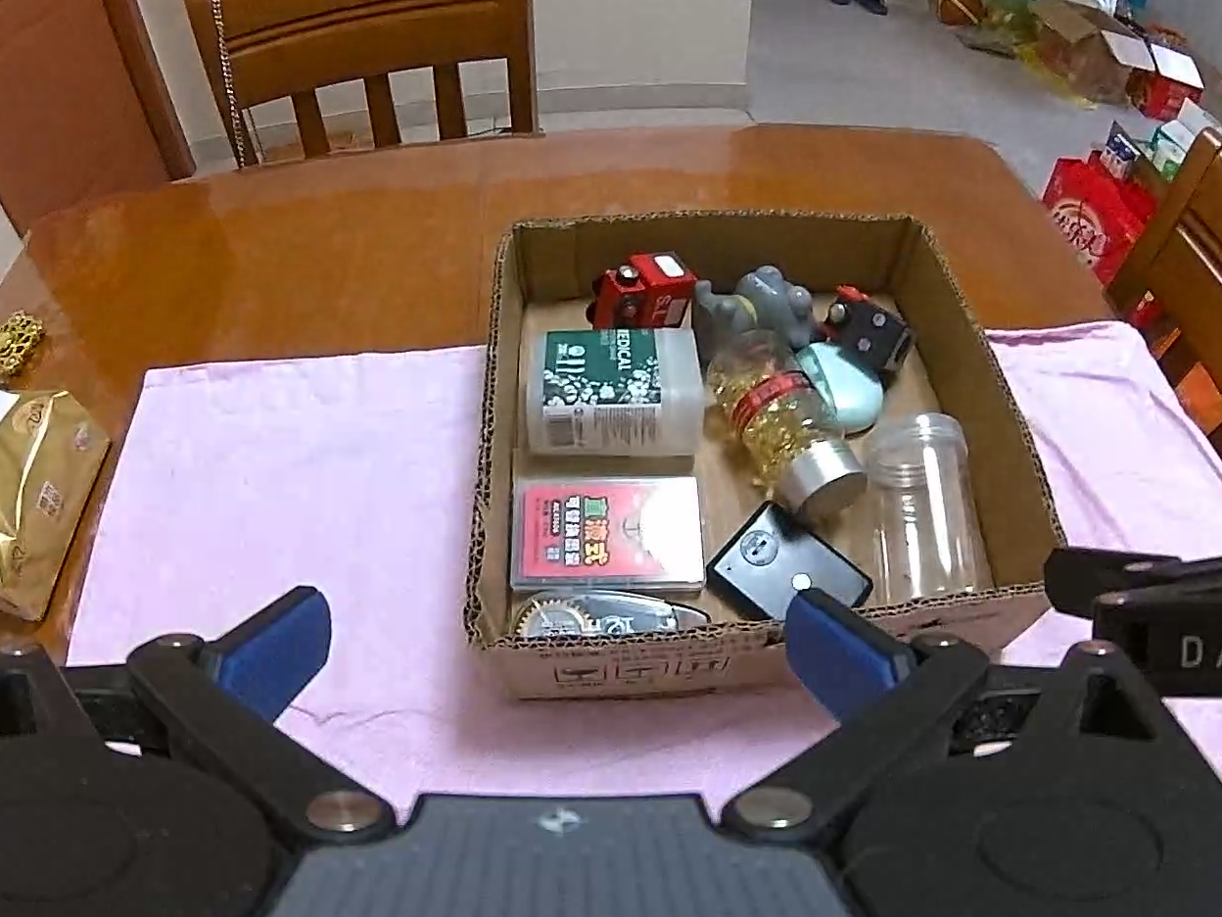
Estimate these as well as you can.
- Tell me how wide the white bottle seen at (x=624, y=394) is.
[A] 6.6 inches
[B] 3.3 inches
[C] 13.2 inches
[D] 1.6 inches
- B
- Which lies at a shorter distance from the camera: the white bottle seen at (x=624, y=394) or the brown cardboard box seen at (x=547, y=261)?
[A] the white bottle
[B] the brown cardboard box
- A
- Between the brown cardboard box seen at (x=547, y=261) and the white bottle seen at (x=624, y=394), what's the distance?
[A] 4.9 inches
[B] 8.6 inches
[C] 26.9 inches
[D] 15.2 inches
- A
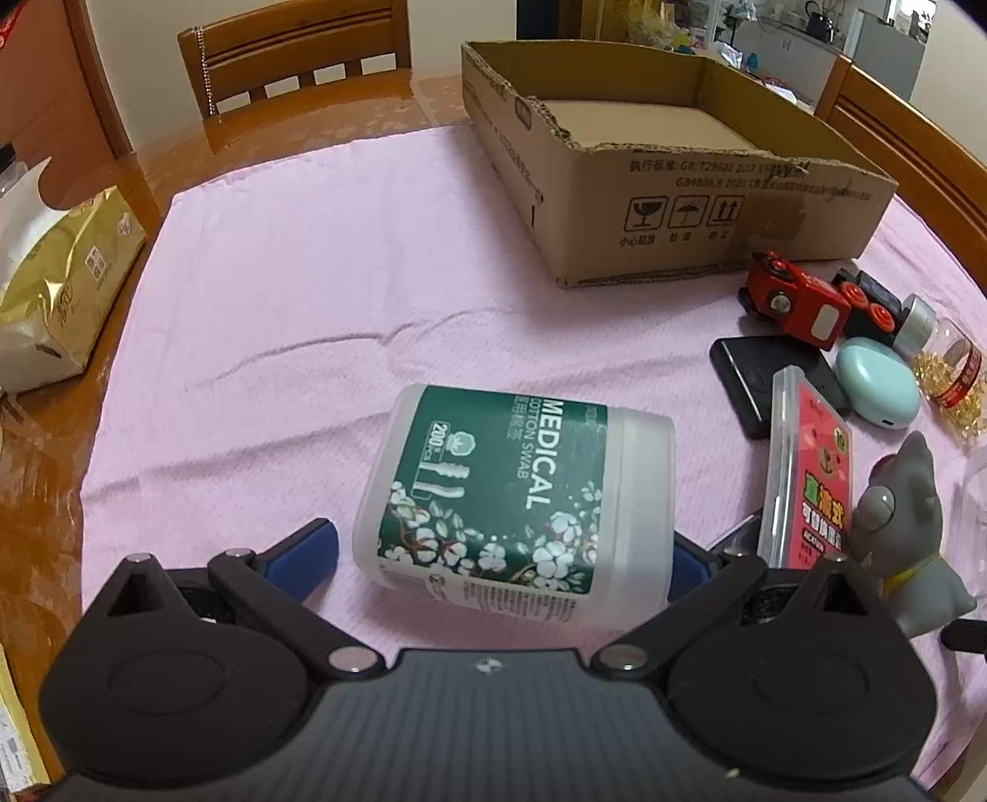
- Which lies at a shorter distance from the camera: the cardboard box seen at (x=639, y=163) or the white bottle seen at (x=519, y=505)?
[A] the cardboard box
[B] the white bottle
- B
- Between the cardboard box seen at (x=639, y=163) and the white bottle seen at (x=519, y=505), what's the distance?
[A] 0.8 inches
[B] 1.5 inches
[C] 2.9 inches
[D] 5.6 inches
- D
